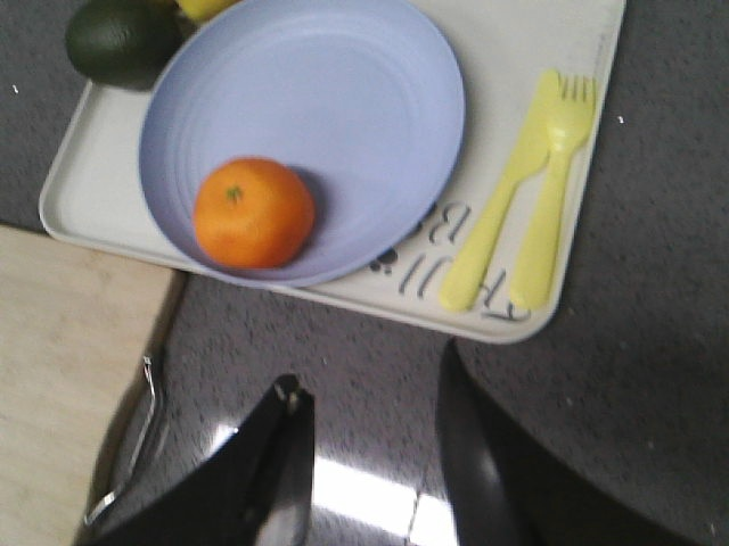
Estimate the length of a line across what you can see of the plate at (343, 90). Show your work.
Physical size ≈ 21.8 cm
Edge pixels: (140, 143), (459, 143)
Size in pixels = 459 − 140 = 319 px
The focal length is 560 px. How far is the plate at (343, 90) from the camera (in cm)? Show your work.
Distance = focal length × physical size / size in pixels = 560 × 21.8 / 319 = 38.3 cm
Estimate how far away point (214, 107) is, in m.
0.420
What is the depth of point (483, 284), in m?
0.332
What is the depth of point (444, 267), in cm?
34.3
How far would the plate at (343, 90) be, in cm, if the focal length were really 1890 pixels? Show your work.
Distance = focal length × physical size / size in pixels = 1890 × 21.8 / 319 = 129.2 cm
